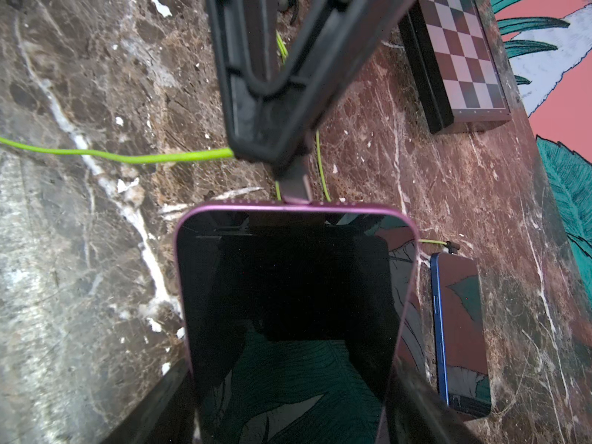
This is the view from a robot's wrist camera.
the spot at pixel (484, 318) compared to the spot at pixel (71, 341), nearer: the spot at pixel (71, 341)
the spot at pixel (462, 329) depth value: 0.26 m
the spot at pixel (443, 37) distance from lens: 0.30 m
